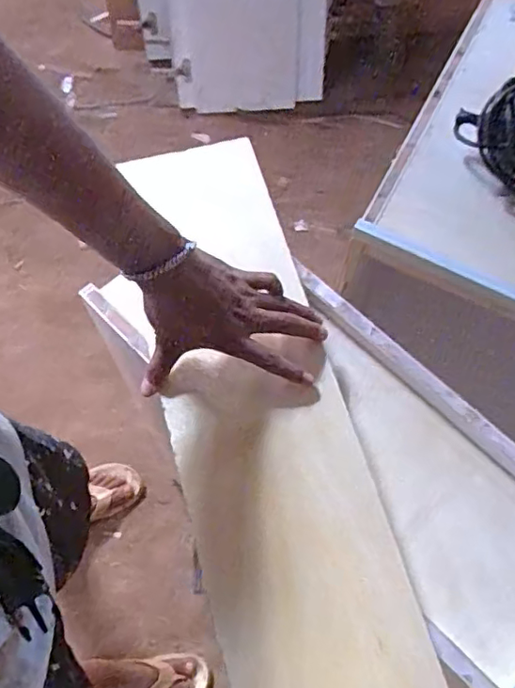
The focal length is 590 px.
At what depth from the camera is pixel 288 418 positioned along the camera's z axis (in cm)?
54.3

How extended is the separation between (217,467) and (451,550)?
242 mm

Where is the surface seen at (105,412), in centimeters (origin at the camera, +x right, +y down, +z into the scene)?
(-37.5, 17.9, 144.5)

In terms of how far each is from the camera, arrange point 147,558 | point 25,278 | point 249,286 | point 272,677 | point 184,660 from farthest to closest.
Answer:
point 25,278, point 147,558, point 184,660, point 249,286, point 272,677

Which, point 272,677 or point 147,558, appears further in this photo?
point 147,558

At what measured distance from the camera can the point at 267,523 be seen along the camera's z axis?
51.9cm

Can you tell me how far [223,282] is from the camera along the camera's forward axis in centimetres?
53.6

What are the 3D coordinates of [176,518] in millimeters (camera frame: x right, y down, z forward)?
(-192, 418, 1355)

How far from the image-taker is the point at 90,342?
1.543m

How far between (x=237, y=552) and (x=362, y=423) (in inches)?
7.27

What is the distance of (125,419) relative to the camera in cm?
142.9

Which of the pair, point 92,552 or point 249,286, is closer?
point 249,286

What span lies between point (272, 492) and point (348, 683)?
0.556 feet

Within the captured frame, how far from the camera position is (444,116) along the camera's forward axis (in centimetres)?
79.5

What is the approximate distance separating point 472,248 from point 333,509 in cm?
41.0

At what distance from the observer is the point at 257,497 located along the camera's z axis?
0.526m

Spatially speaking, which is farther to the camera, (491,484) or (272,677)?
(491,484)

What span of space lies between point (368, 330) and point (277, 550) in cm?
24.6

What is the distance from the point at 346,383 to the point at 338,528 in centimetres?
16.0

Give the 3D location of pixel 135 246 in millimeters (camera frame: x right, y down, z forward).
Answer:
(-94, -72, 465)

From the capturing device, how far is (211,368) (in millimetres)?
555

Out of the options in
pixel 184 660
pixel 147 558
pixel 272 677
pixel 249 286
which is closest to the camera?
pixel 272 677

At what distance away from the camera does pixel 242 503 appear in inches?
20.73
